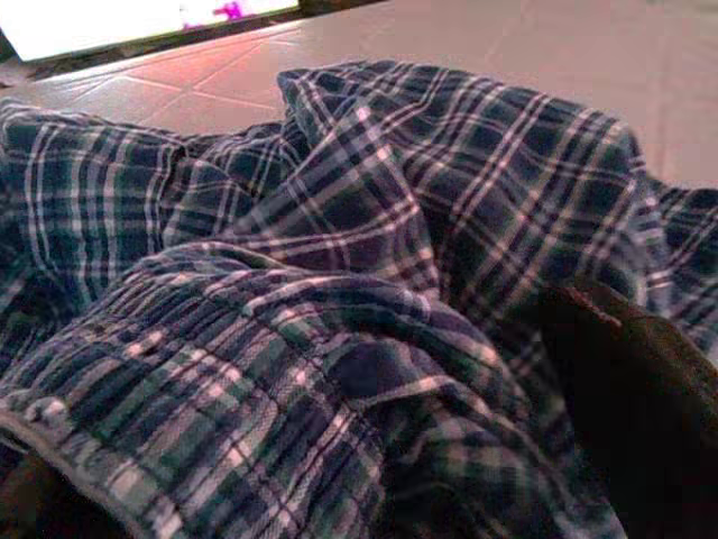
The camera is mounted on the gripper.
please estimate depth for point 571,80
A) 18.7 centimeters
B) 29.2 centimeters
B
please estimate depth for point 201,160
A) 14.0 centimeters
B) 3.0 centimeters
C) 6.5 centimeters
A
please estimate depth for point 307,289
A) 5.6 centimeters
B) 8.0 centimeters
B
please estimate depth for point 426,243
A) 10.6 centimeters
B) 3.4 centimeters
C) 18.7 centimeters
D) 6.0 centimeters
A
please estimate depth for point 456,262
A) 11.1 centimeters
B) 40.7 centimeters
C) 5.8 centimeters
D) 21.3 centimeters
A
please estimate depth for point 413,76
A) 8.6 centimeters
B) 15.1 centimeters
B
